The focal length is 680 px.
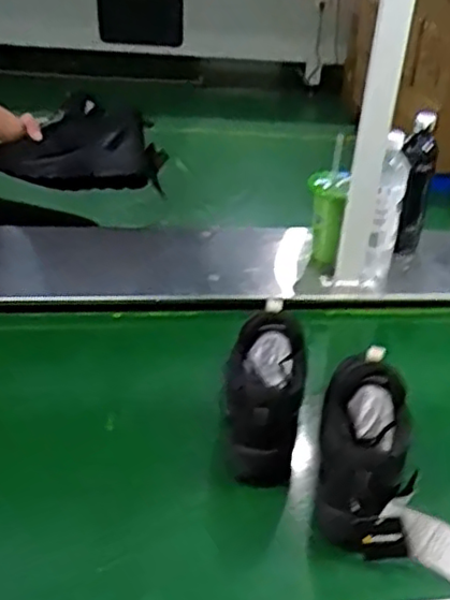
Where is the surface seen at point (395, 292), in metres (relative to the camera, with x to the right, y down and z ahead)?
(0.279, -0.009, 1.103)

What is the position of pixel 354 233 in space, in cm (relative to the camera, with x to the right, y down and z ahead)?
(20.3, -9.8, 106.9)

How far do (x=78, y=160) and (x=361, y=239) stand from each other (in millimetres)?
554

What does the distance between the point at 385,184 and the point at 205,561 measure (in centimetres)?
63.0

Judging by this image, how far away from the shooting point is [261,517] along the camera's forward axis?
717 mm

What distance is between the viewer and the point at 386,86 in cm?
95.6

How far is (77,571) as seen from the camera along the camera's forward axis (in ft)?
2.111

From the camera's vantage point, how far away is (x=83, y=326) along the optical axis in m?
1.050

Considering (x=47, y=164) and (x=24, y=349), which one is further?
(x=47, y=164)

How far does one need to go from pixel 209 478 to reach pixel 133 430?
0.123 m

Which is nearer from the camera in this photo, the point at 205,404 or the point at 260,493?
the point at 260,493

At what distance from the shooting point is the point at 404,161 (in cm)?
103.7

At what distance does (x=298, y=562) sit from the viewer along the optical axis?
2.196 feet

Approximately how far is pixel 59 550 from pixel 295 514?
0.248 m

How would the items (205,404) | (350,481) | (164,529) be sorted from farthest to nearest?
(205,404), (164,529), (350,481)

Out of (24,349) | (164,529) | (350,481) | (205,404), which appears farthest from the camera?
(24,349)

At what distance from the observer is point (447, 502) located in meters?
0.798

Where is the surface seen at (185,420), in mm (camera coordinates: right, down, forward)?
(-48, 153, 849)

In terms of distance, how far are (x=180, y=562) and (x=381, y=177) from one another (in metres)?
0.640

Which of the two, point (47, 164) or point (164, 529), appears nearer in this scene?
point (164, 529)

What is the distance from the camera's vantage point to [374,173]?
102.6 centimetres

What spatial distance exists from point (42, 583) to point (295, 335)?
370 millimetres

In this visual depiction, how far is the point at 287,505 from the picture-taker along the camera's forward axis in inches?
28.46
